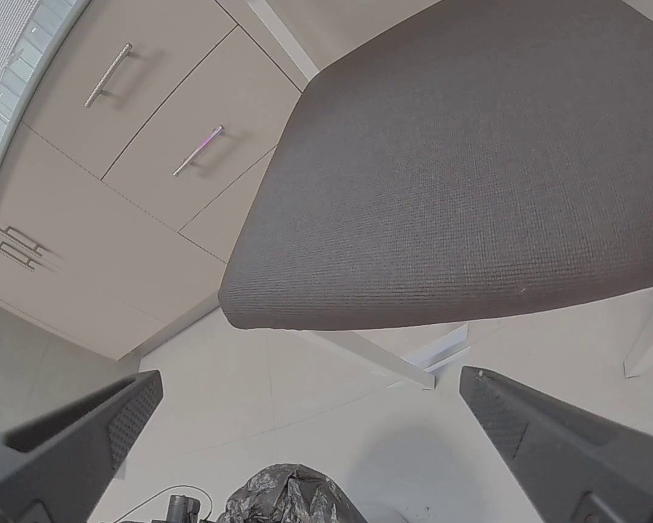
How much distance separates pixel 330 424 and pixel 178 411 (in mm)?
590

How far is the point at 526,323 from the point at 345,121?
45.6cm

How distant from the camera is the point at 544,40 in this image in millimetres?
155

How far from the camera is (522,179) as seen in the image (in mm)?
128

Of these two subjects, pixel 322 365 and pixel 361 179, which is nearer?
pixel 361 179

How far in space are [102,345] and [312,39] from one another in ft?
4.126

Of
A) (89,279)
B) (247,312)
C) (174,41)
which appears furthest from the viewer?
(89,279)

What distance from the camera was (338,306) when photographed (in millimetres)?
174

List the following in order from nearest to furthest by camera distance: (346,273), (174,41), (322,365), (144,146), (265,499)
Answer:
(346,273) < (265,499) < (174,41) < (144,146) < (322,365)

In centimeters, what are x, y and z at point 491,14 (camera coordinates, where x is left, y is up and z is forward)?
(-15.0, 20.9, 20.7)

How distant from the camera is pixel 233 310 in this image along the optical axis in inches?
9.46

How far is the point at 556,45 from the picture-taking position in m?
0.146

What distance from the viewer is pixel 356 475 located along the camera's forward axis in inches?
21.07

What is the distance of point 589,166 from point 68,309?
1.251 metres

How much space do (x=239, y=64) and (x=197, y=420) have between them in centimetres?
93.3

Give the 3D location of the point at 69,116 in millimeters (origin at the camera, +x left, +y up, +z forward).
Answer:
(504, 267, 456)

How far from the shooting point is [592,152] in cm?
10.9

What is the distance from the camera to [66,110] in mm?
444

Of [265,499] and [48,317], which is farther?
[48,317]

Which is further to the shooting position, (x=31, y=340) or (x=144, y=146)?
(x=31, y=340)

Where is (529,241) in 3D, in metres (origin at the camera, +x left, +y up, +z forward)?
(-0.082, 0.006, 0.115)

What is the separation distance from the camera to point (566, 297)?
0.111 meters

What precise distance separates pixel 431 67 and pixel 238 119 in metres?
0.434
